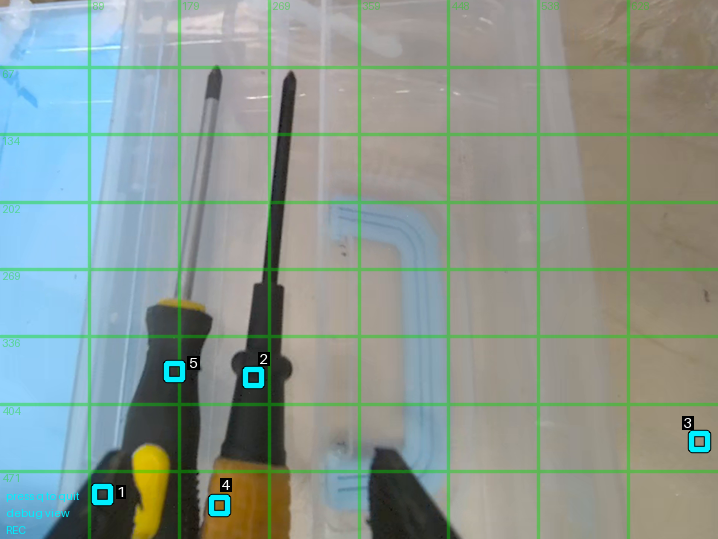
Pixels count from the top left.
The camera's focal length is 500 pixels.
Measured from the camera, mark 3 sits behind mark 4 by 131 millimeters.
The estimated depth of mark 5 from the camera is 128 millimeters.
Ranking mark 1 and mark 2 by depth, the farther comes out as mark 2.
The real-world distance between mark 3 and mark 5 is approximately 224 millimeters.
